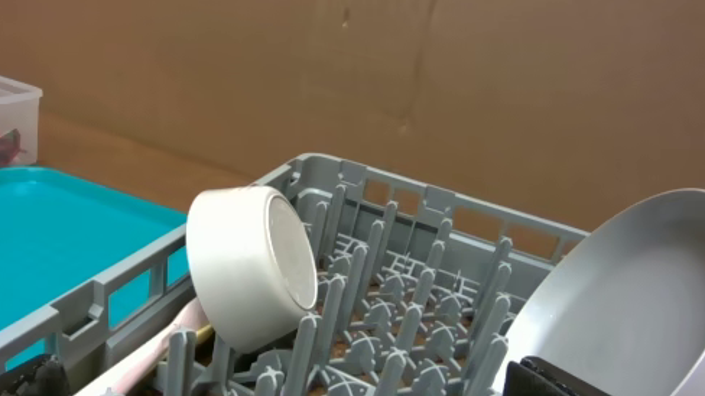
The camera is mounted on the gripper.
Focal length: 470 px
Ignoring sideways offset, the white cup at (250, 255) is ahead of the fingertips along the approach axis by 17 cm.
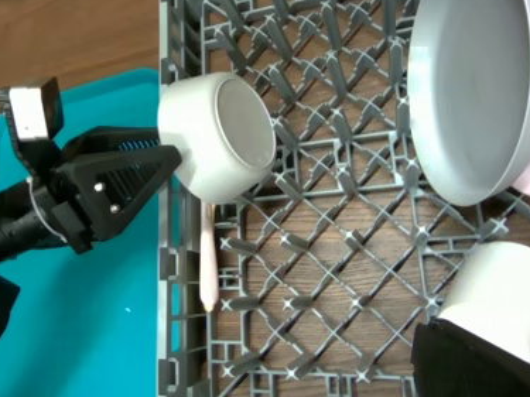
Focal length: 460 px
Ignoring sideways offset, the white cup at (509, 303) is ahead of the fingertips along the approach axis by 16 cm.
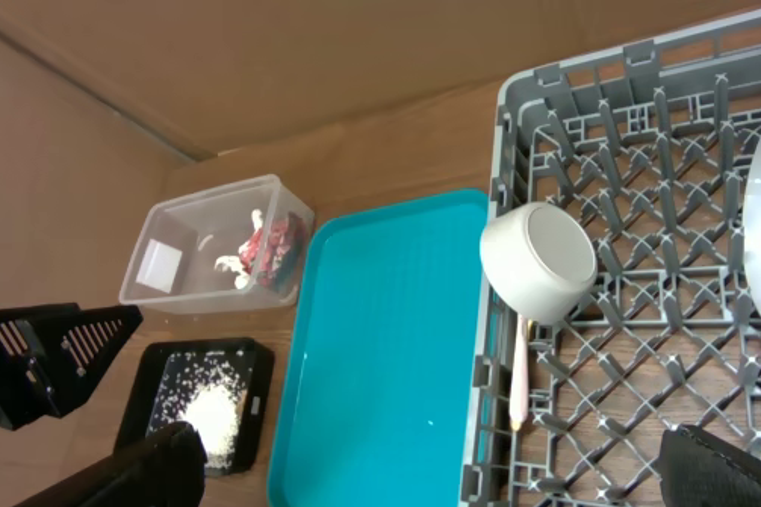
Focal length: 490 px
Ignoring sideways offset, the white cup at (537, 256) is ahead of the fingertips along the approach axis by 32 cm.
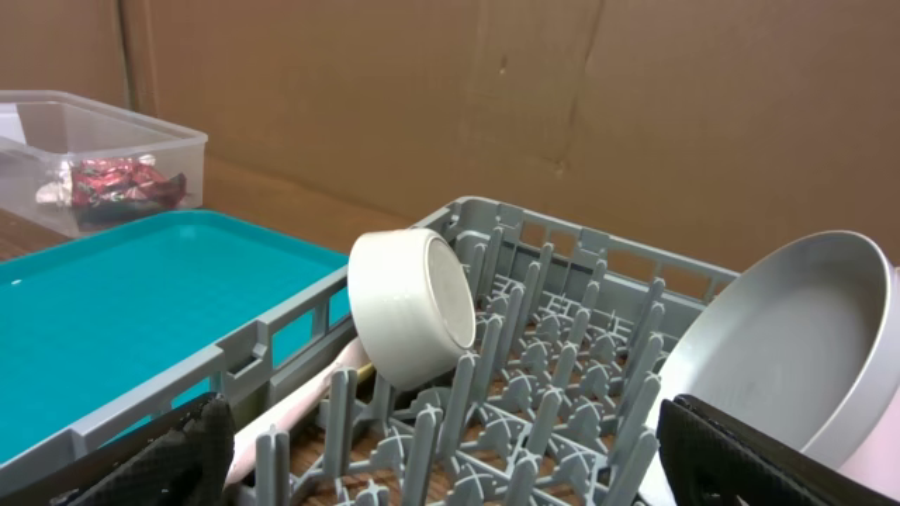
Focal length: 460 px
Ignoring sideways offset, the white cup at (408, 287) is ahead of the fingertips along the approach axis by 18 cm.
